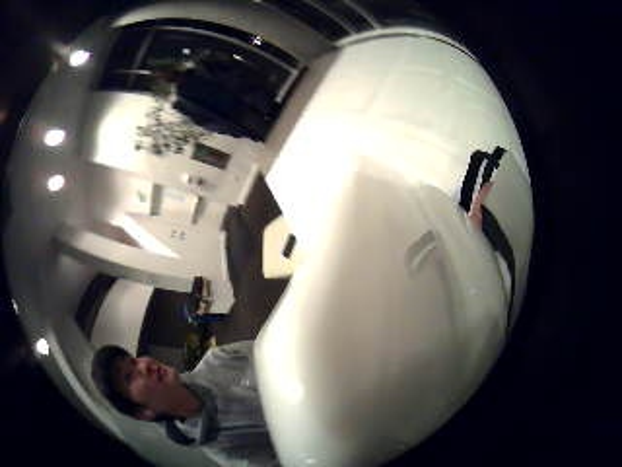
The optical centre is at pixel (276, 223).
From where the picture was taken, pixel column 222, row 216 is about 3.609 m away.
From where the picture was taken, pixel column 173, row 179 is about 2.524 m away.
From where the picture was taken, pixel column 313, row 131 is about 0.509 m away.
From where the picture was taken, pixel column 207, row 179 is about 2.711 m away.
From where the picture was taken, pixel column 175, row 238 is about 3.008 m away.
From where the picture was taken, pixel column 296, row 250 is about 0.905 m away.
